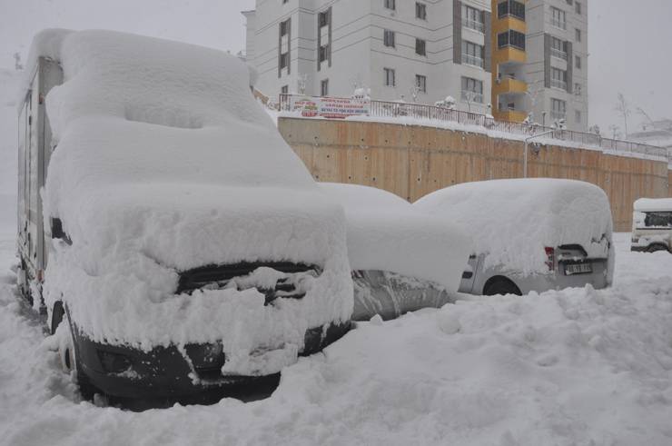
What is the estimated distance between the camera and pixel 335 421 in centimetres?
244

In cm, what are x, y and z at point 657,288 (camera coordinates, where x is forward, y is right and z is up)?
(524, 341, -70)

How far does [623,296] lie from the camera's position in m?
4.68

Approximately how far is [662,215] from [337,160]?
11991 millimetres

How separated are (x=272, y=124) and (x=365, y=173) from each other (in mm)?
17580

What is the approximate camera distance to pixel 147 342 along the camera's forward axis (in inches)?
97.4

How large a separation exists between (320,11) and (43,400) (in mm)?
35006

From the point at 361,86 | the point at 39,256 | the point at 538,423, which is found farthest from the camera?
the point at 361,86

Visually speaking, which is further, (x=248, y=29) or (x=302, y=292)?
(x=248, y=29)

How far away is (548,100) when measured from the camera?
3950 cm

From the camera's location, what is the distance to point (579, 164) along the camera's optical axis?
2905 centimetres

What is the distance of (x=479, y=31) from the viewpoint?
34.6 metres

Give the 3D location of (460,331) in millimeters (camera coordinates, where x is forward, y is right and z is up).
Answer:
(3492, 885, -766)

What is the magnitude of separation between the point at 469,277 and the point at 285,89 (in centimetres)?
3125

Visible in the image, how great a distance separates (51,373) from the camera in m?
3.15

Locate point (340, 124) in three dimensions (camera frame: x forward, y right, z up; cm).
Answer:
(2123, 18, 422)

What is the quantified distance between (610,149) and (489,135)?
1201cm

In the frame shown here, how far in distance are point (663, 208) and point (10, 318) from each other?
17.4 metres

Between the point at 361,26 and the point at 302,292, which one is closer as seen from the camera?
the point at 302,292

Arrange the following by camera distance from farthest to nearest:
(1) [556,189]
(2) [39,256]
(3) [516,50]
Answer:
(3) [516,50] → (1) [556,189] → (2) [39,256]

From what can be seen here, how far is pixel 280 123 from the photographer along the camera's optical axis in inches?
818

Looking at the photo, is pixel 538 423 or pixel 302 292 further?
pixel 302 292

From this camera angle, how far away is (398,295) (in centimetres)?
399
